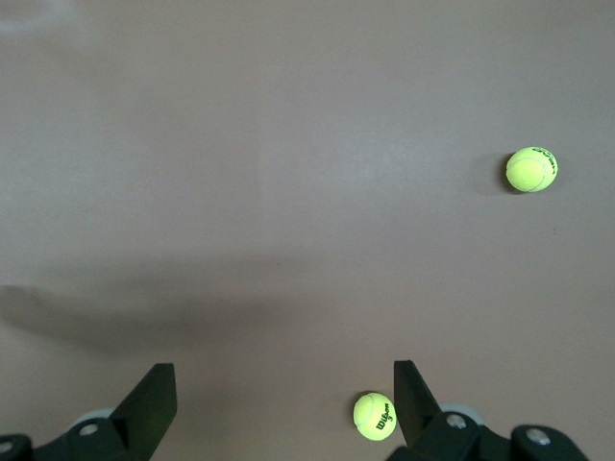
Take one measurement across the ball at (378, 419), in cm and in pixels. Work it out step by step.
Real size: about 6.8 cm
Opposite edges: (358, 399), (391, 432)
Size in pixels = sqrt((391 - 358)^2 + (432 - 399)^2) = 47 px
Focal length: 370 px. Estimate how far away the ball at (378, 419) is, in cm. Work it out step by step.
Depth = focal length * real size / size in pixels = 370 * 6.8 / 47 = 53.5 cm
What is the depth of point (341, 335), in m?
0.613
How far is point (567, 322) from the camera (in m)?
0.601
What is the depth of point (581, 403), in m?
0.612
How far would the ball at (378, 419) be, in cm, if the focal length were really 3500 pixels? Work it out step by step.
Depth = focal length * real size / size in pixels = 3500 * 6.8 / 47 = 506.4 cm
